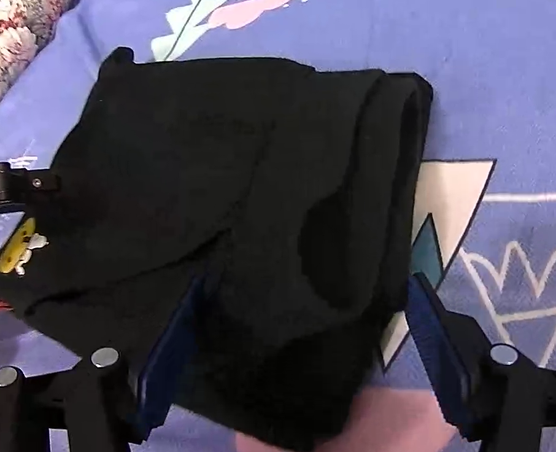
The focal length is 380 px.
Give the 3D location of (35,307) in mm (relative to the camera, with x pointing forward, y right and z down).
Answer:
(169, -130, 47)

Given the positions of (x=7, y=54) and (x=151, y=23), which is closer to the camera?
(x=151, y=23)

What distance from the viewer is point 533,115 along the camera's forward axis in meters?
0.162

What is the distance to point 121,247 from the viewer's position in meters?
0.174

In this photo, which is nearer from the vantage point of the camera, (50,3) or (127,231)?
(127,231)

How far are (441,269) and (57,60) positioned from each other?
599mm

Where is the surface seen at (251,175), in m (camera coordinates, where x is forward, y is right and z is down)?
(0.165, -0.012, -0.022)

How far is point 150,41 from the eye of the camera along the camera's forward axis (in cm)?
36.8

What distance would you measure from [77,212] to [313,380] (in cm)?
15.8

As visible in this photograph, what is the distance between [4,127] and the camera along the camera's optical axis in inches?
18.37

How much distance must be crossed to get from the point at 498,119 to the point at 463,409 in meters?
0.163

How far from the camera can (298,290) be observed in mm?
130

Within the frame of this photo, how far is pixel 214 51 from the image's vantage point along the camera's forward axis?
12.02 inches

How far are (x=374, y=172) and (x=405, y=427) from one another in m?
0.099

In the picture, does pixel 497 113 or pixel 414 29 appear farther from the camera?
pixel 414 29

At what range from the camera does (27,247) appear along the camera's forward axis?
194mm

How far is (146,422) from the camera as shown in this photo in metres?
0.069
